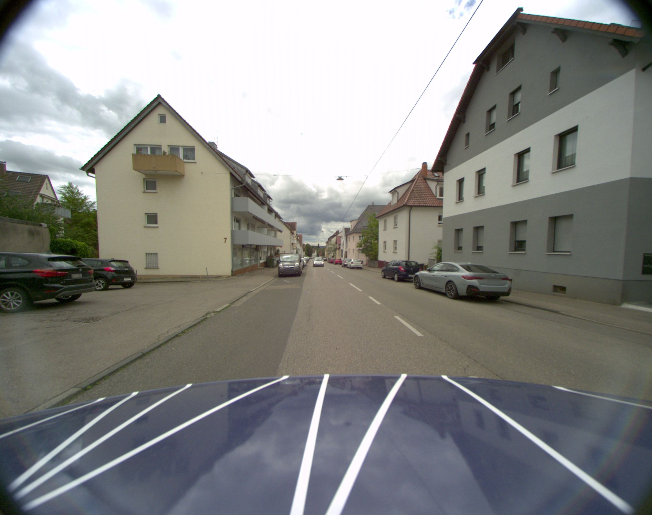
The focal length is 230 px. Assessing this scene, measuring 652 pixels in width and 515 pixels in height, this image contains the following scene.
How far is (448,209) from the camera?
53.1ft

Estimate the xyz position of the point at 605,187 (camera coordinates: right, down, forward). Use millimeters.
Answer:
(9166, -2395, 7538)

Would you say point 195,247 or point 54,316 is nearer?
point 54,316

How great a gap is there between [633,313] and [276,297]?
11.6 metres

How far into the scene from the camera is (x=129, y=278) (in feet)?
36.9

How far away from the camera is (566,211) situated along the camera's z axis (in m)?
8.68

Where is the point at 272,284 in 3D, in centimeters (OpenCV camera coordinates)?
(-349, 157, 1458)

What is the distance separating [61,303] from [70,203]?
49.8 m

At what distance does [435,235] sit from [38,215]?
125 ft

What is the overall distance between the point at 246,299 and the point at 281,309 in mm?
2833

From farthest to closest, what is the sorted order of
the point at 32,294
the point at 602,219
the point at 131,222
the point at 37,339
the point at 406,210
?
the point at 406,210 → the point at 131,222 → the point at 602,219 → the point at 32,294 → the point at 37,339

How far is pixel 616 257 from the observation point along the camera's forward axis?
7.26 meters

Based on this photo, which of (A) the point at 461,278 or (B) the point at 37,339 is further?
(A) the point at 461,278

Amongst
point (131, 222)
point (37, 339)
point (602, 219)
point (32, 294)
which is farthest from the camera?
point (131, 222)

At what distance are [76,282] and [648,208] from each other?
17.7 meters

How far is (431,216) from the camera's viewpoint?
78.6 ft

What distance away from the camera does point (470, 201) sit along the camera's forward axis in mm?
13935

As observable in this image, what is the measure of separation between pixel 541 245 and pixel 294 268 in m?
14.7

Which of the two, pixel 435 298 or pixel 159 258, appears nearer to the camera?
pixel 435 298

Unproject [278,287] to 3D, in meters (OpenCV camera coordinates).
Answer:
(-2.80, 1.58, 13.07)

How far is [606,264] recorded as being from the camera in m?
7.51

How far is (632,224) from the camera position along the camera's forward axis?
7021mm

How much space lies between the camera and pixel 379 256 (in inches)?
1313
